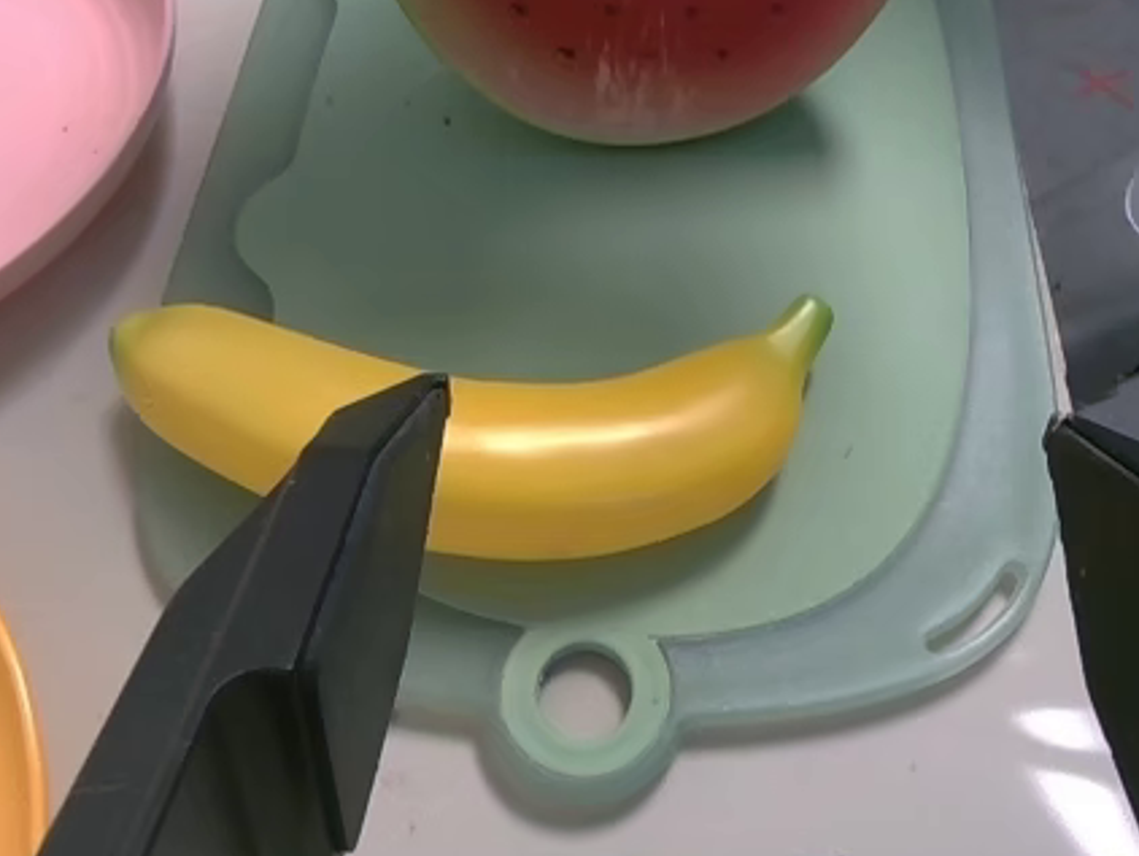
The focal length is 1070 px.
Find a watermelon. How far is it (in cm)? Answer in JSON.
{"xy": [662, 20], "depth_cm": 25.4}
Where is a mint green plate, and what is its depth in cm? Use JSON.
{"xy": [379, 211], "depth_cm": 27.6}
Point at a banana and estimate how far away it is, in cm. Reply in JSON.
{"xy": [565, 468], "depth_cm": 20.5}
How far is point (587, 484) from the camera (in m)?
0.205
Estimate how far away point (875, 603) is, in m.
0.230
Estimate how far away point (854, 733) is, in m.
0.220
